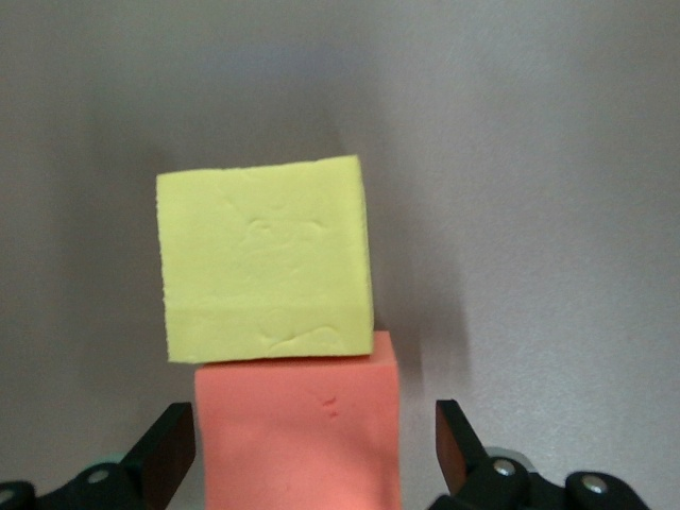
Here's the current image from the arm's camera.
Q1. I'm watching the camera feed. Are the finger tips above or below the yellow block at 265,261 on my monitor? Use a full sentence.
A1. The finger tips appear below the yellow block at 265,261 in the image.

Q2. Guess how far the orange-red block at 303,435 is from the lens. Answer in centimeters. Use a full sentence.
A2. The z-distance from the camera to the orange-red block at 303,435 is 12.5 cm.

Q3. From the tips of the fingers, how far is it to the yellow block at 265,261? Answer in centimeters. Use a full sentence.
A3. The Euclidean distance from the gripper fingertips to the yellow block at 265,261 is 7.1 cm.

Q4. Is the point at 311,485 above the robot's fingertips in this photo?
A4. No.

